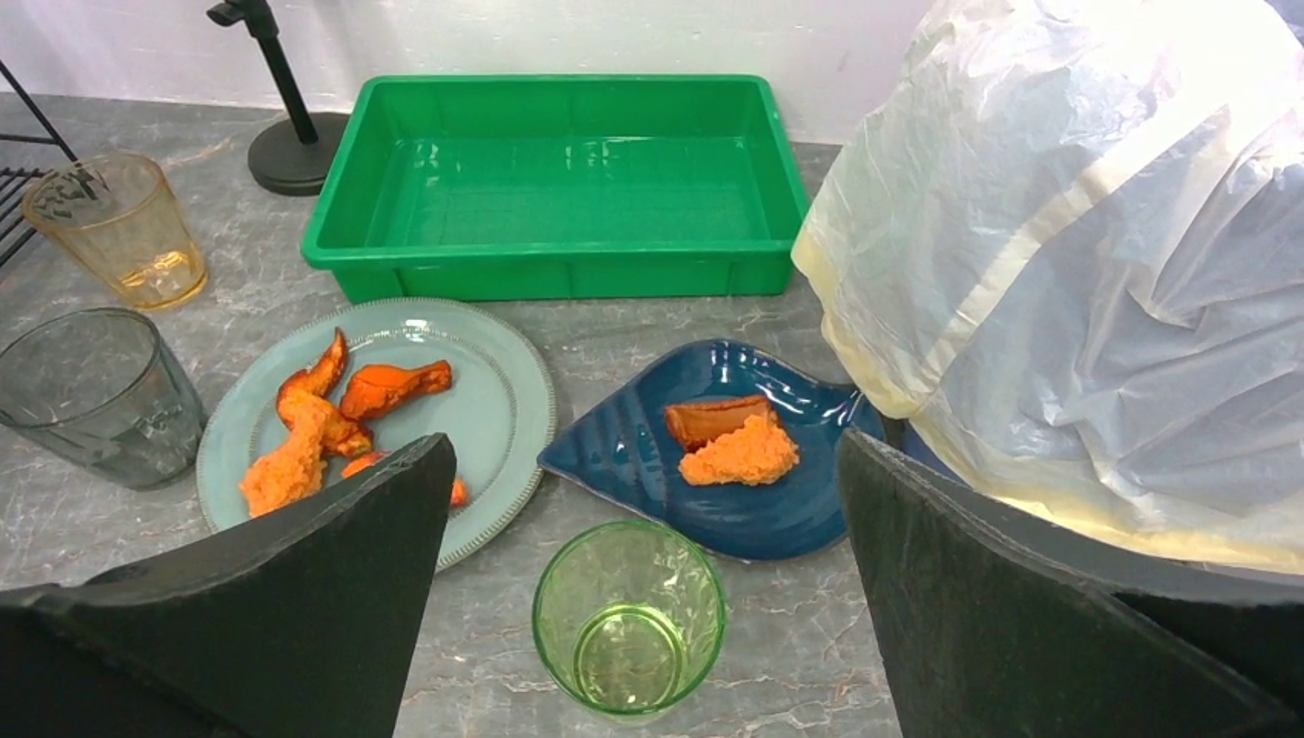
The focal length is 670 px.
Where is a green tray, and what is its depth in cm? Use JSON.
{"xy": [523, 188], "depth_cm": 60.6}
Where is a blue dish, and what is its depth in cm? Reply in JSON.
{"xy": [758, 523], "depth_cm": 39.7}
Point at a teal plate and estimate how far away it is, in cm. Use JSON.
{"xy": [495, 414], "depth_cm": 44.2}
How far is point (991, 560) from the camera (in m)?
0.083
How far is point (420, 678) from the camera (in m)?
0.349
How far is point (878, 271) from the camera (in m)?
0.318
